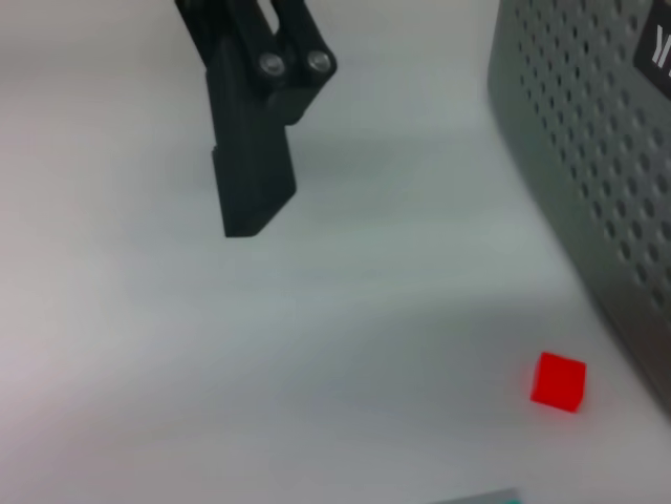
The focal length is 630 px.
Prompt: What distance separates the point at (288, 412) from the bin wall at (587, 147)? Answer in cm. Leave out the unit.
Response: 14.0

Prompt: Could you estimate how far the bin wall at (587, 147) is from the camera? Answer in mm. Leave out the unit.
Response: 227

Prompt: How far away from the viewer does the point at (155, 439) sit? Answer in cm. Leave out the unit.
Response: 21.5

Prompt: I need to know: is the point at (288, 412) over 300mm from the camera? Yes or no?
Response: No

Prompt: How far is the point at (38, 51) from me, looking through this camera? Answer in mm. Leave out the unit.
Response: 358

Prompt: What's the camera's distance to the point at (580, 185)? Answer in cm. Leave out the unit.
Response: 23.5

